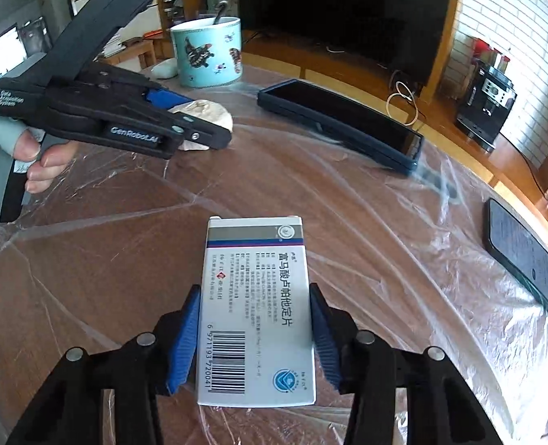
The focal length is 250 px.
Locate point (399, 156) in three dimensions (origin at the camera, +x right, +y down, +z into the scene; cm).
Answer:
(9.7, -5.1, 17.1)

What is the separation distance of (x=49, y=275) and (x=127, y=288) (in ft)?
0.24

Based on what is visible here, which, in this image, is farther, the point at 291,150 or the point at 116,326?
the point at 291,150

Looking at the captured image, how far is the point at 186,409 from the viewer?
3.46 inches

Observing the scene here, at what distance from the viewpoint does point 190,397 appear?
9.2 cm

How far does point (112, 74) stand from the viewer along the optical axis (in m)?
0.14

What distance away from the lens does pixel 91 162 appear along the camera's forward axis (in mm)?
182

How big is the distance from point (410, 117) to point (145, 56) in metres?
2.42

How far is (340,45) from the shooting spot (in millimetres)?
1075

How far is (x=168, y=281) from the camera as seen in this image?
4.95 inches

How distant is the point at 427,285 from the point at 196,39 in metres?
0.30

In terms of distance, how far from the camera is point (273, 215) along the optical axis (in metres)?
0.15

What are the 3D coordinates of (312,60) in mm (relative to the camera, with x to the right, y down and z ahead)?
(214, -840, 1086)

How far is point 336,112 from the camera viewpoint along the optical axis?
0.659 feet

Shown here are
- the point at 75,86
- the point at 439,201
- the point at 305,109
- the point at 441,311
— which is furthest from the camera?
the point at 305,109

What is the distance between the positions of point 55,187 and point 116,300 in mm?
148

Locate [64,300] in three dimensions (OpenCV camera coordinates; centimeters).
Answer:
(-13.2, 4.9, 11.0)

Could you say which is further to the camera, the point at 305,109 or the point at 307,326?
the point at 305,109

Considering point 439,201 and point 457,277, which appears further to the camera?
point 439,201

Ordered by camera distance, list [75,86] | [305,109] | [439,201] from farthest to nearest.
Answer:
[305,109]
[439,201]
[75,86]

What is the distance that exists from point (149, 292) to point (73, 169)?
16.3cm

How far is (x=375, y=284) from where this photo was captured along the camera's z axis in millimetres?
129

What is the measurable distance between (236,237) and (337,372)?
80mm
